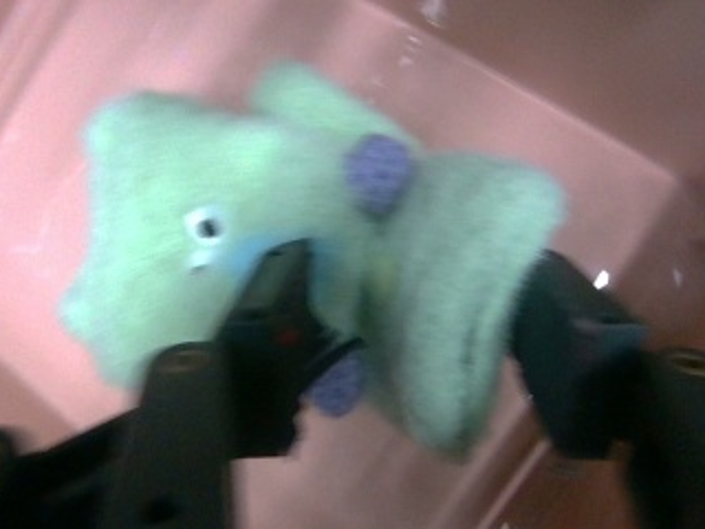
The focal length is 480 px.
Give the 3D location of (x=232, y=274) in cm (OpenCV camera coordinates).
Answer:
(-2.5, 0.2, 10.1)

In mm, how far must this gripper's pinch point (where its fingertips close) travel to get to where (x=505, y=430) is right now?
53

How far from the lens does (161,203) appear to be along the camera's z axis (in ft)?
0.363

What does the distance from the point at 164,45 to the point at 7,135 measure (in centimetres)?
7.0

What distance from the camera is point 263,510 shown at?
15.0 cm

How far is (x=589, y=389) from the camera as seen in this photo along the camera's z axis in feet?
0.232

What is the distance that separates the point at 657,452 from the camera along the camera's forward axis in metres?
0.059

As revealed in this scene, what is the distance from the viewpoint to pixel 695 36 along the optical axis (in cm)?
8.7

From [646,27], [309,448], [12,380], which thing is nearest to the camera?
[646,27]

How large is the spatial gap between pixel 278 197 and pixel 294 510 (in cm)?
9.8

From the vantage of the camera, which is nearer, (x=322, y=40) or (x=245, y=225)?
(x=245, y=225)

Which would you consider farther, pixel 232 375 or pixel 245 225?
pixel 245 225

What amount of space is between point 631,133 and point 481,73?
0.045 meters

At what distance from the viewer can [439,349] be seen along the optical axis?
0.312 ft

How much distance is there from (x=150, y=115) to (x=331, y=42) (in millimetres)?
69

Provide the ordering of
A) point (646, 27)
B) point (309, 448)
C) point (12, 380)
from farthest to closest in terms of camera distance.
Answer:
point (12, 380) > point (309, 448) > point (646, 27)

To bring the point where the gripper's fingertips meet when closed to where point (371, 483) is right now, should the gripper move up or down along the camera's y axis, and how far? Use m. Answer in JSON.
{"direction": "down", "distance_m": 0.057}

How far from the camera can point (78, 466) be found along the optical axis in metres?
0.064

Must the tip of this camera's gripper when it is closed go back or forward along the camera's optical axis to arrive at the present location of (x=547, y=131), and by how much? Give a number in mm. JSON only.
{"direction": "forward", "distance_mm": 24}

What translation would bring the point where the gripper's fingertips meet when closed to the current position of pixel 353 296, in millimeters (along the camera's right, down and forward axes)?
(-13, -1, -17)

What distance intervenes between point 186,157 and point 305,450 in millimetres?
92

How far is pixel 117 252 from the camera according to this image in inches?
4.39

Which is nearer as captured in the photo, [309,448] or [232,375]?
[232,375]

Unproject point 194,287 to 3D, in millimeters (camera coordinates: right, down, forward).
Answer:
(-34, 5, 104)

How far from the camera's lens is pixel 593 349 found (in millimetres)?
69

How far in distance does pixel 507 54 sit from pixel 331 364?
0.339 feet

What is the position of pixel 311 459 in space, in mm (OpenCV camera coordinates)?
(-12, 59, 145)
